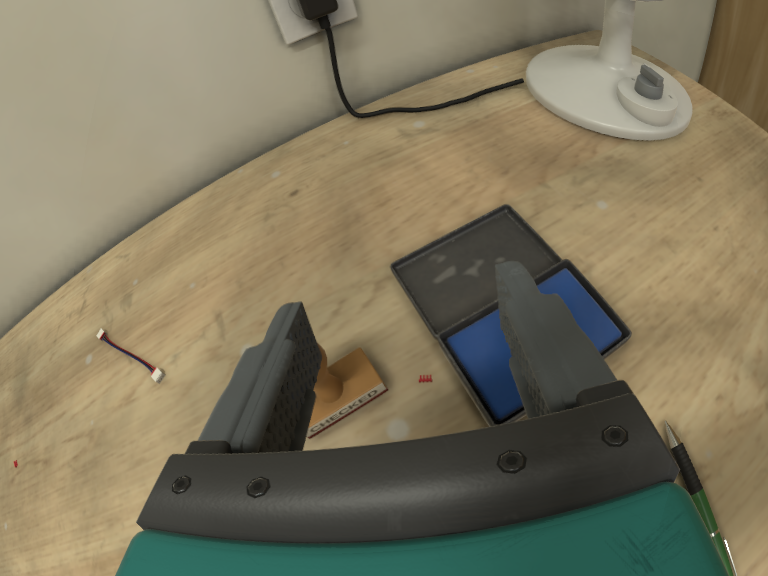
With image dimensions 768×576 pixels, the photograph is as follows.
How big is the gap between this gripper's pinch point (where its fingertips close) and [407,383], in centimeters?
11.1

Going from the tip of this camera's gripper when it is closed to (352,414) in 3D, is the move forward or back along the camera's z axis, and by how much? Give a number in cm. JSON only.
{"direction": "forward", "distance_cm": 9.4}

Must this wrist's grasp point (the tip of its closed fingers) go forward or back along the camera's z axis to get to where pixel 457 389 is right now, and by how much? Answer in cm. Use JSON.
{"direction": "forward", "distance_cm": 8.9}

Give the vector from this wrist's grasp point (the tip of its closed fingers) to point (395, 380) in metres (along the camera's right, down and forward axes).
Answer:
(0.000, 0.051, 0.101)

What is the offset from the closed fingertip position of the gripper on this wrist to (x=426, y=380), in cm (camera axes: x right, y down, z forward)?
(2.0, 4.9, 9.4)

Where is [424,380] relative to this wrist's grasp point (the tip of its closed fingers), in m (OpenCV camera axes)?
(0.018, 0.049, 0.094)

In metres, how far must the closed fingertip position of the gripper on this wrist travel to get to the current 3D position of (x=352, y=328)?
0.134

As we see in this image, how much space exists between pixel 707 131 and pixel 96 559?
0.736 m

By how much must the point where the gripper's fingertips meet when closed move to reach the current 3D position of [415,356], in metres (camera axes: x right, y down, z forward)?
(0.013, 0.036, 0.107)

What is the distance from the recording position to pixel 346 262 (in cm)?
31.5

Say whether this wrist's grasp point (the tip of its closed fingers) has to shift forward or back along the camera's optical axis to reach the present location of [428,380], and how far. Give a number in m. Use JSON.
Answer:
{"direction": "forward", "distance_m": 0.094}

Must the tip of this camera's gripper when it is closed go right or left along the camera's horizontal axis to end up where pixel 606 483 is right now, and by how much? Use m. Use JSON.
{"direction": "right", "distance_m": 0.025}

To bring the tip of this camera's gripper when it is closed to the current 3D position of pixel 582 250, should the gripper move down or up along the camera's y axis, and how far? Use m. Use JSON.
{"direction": "up", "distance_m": 0.039}

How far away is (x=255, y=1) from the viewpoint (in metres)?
0.304

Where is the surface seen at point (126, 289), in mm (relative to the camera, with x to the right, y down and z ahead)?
(-278, 2, 363)

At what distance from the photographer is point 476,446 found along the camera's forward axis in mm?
60

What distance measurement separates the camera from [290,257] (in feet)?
1.087

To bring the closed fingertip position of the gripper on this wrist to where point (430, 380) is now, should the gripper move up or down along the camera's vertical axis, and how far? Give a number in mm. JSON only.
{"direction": "down", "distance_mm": 49}

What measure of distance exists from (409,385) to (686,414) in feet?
0.619
